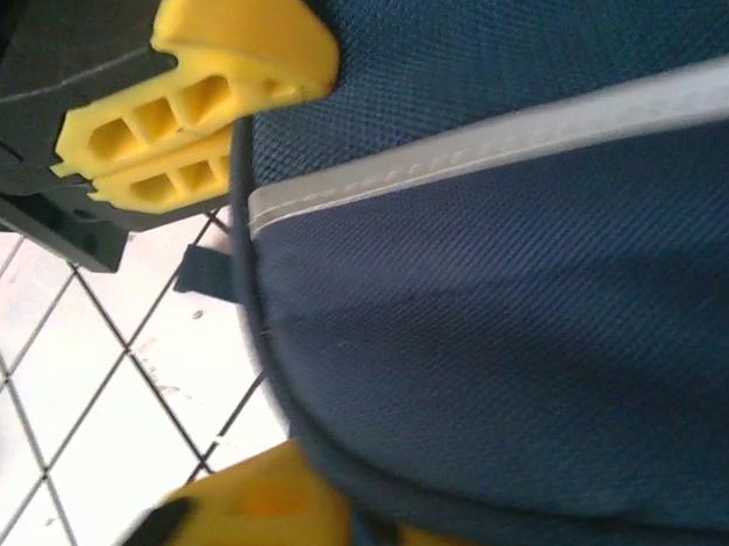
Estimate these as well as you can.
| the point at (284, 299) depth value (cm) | 8 |
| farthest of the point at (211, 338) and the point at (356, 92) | point at (211, 338) |
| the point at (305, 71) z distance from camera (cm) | 9 |
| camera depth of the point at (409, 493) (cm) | 6 |
